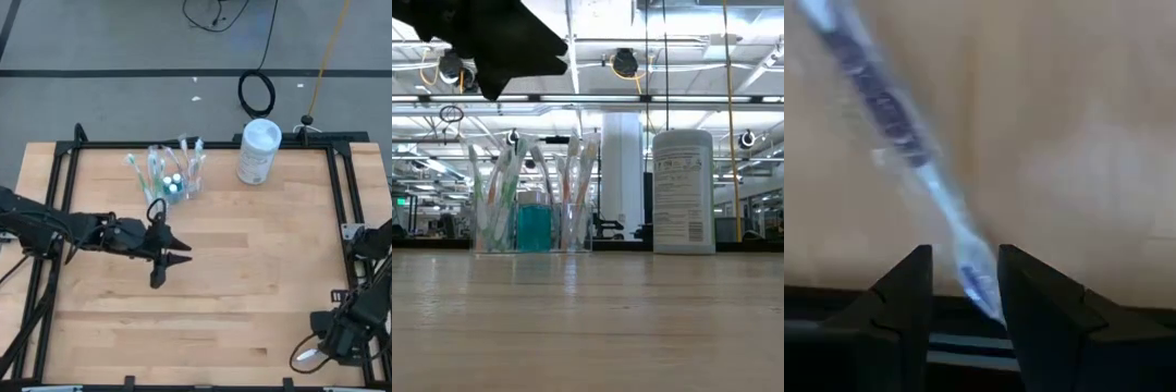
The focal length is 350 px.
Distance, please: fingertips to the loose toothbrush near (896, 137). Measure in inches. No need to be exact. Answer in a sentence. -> The loose toothbrush near (896, 137) is 2 inches away.
